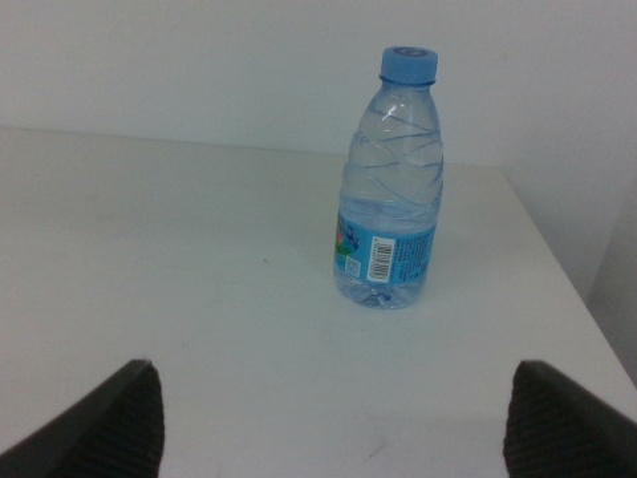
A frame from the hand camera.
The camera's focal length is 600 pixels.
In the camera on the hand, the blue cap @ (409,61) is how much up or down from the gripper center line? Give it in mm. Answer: 46 millimetres up in the wrist view.
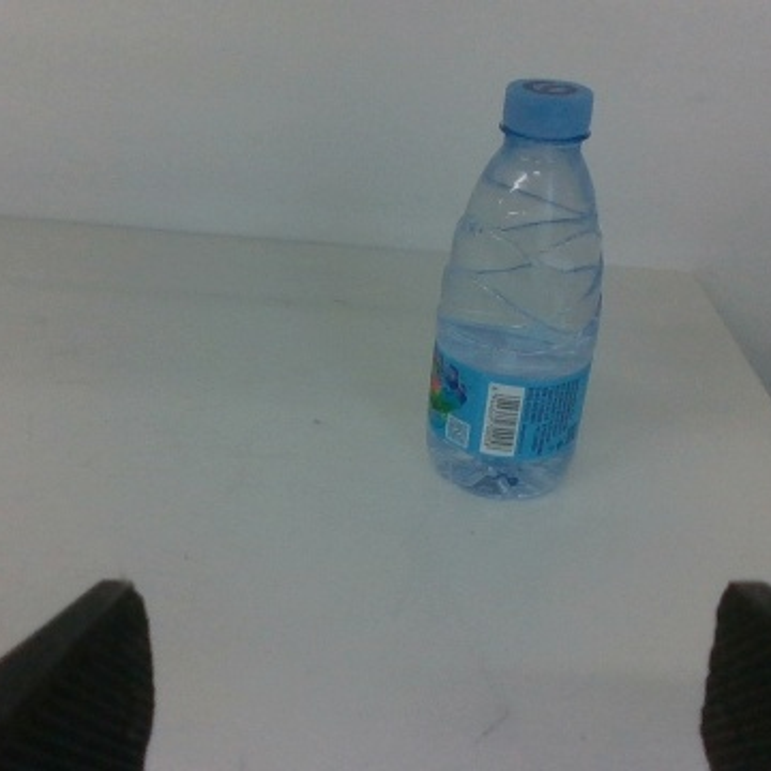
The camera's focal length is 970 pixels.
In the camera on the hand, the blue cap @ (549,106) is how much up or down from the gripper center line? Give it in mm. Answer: 44 millimetres up in the wrist view.
